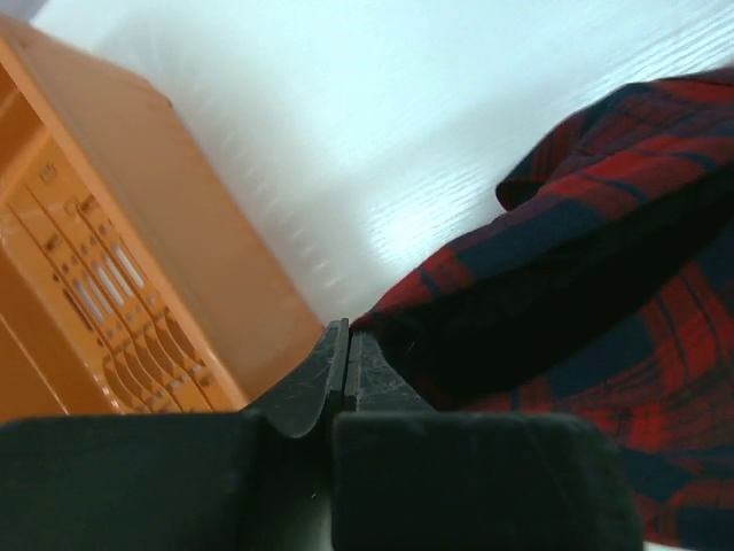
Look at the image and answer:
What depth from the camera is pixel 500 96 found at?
1.050 ft

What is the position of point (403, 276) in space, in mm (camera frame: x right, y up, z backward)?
(26, 5, -362)

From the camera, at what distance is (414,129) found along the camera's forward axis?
1.116 ft

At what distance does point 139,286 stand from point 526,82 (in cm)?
36.5

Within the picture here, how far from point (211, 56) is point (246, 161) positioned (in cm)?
9.1

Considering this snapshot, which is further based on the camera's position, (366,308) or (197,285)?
(366,308)

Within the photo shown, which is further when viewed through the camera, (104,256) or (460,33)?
(104,256)

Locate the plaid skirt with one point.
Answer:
(574,230)

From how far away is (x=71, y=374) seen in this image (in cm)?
42.3

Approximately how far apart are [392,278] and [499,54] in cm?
18.1

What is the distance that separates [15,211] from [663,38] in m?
0.543

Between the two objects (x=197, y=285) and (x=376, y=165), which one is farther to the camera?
(x=376, y=165)

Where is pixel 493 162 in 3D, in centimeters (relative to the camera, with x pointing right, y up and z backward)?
(9.1, 8.8, -32.9)

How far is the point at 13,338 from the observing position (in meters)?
0.400

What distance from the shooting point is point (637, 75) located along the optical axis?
0.295 meters

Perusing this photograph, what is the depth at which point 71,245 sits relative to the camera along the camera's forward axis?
41.3 centimetres

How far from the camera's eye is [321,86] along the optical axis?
0.354m

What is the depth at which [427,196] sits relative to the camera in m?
0.347
